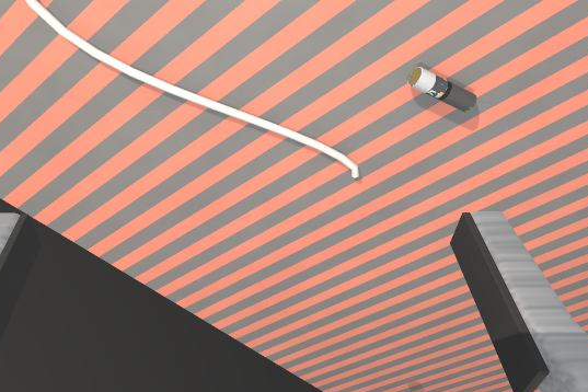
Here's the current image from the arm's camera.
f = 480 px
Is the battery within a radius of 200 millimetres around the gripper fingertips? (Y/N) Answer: N
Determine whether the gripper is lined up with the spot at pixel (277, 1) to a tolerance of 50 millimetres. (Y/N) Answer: Y
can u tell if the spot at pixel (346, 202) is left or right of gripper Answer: right
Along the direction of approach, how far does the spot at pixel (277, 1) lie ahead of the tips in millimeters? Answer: 227
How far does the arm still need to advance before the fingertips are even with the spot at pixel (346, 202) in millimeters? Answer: 235
